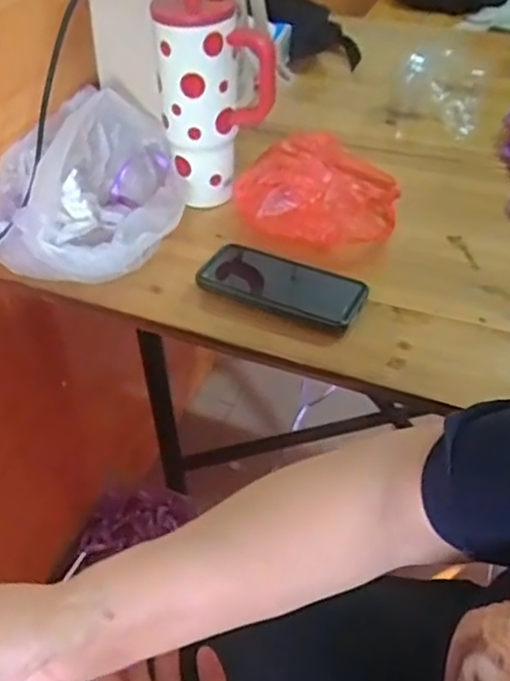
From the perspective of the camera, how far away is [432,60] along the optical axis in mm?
892

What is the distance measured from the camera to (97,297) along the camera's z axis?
26.05 inches

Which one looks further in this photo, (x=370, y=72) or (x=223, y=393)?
(x=223, y=393)

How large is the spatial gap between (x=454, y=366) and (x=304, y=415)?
890mm

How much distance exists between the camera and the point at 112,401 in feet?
3.791

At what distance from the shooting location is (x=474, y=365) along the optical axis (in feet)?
1.968

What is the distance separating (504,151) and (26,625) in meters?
0.792

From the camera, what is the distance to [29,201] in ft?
2.234

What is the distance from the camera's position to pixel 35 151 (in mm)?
745

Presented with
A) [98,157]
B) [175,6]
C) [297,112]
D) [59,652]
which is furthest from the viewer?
[297,112]

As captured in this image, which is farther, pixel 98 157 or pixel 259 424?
pixel 259 424

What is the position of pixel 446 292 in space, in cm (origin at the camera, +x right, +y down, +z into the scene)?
(18.9, -4.7, 66.0)

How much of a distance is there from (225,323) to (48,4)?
0.425m

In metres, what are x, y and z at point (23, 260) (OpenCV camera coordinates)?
(-0.247, -0.085, 0.688)

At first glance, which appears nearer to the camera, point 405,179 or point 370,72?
point 405,179

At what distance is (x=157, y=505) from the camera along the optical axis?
115.9 cm

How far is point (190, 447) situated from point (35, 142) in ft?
2.854

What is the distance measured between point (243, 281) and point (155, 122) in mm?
218

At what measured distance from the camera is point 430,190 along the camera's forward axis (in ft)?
2.557

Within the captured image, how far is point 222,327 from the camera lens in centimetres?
63.8

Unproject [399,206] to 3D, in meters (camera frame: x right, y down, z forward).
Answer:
(0.164, -0.152, 0.761)

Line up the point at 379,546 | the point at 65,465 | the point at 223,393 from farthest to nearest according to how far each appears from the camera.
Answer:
1. the point at 223,393
2. the point at 65,465
3. the point at 379,546

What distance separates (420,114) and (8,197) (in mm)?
553
